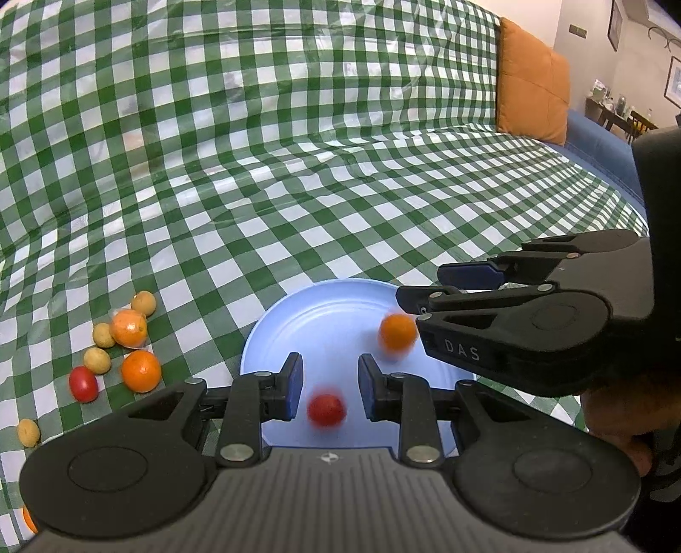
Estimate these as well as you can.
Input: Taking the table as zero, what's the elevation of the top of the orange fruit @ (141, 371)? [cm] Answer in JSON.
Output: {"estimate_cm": 2.8}
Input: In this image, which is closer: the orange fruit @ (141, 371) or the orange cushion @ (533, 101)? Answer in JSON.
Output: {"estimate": "orange fruit"}
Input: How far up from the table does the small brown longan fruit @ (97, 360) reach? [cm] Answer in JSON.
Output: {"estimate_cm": 2.2}
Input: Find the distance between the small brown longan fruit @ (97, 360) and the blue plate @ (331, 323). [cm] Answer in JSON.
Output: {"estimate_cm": 23.5}
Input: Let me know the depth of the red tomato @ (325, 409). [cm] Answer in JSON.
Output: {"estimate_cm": 22.6}
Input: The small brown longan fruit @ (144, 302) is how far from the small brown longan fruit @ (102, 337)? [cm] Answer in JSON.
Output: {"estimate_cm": 5.9}
